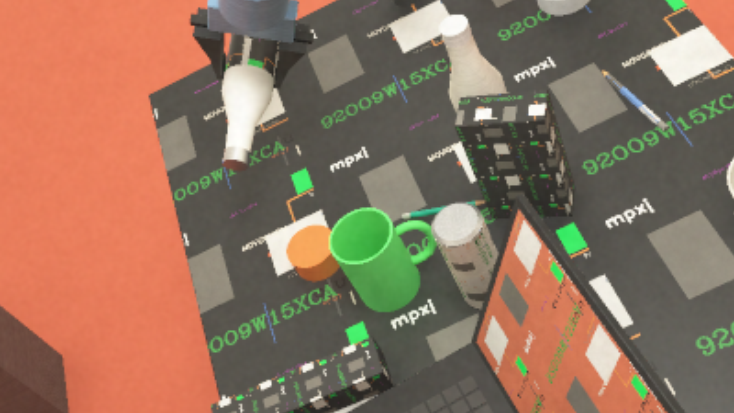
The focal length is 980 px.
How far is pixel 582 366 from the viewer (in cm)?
83.9

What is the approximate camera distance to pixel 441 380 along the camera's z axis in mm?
1017

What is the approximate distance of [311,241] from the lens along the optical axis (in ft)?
3.817

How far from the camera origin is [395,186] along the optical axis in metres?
1.211

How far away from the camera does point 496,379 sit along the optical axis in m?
0.993

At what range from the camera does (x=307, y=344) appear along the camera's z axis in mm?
1116
